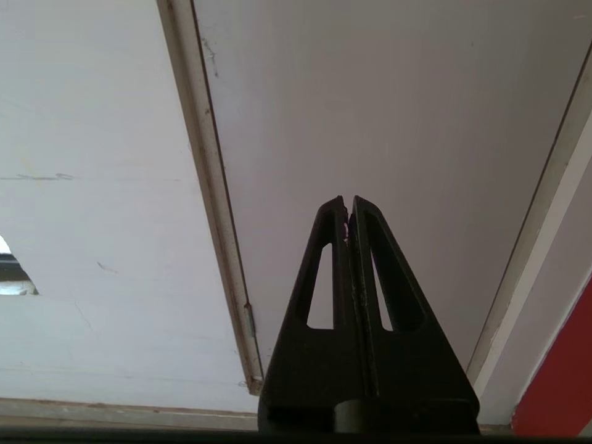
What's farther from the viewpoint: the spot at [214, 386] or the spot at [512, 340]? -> the spot at [214, 386]
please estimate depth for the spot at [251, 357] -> 101.0 cm
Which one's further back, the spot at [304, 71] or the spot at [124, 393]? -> the spot at [124, 393]
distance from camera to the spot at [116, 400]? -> 117.4 cm
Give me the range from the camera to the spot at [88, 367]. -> 106.8 cm
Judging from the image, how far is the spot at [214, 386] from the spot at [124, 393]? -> 27.5 cm
